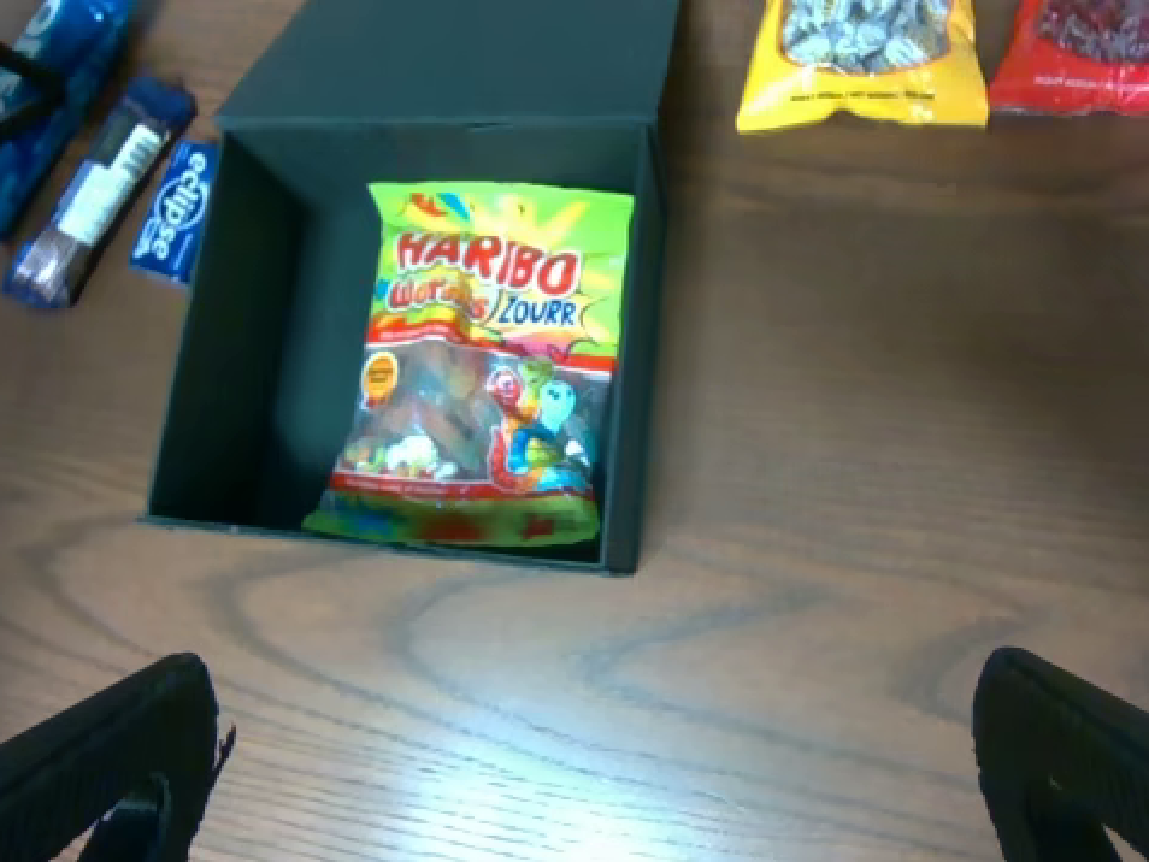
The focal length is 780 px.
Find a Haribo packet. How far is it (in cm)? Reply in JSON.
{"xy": [870, 58], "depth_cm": 35.6}
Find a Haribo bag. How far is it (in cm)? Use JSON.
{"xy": [1106, 56], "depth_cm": 33.7}
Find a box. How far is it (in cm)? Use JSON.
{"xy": [432, 87], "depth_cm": 34.2}
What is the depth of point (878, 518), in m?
0.35
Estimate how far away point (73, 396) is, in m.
0.43
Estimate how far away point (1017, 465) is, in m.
0.34
